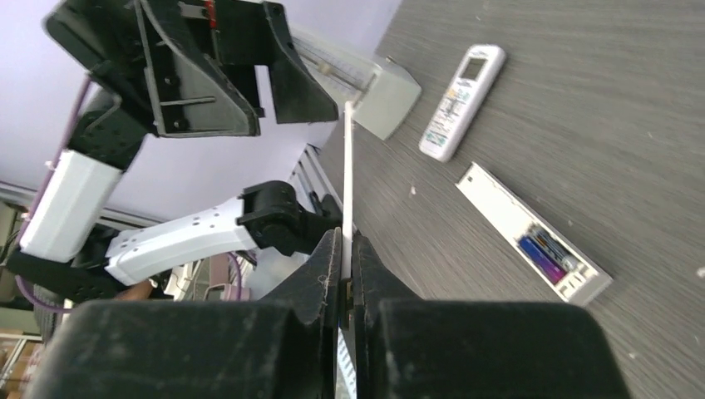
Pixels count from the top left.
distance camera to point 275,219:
46.3 cm
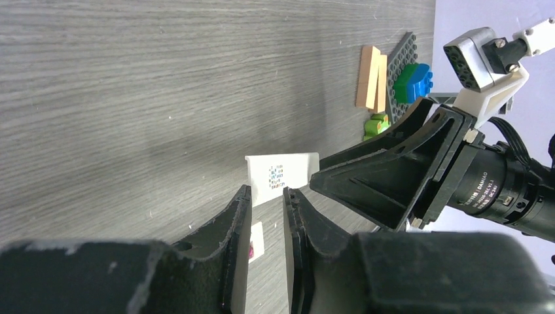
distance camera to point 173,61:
17.6 cm
